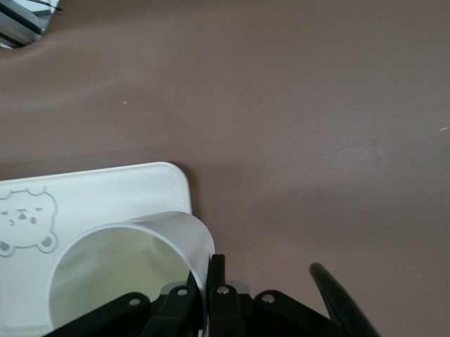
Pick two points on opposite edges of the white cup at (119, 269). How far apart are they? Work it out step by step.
True size ≈ 7.5 cm
Endpoints: (52, 273), (207, 265)
Size in the image = √((207 - 52)² + (273 - 265)²) = 155 px
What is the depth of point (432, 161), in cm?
31.0
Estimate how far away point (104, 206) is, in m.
0.35
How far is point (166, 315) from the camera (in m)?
0.10
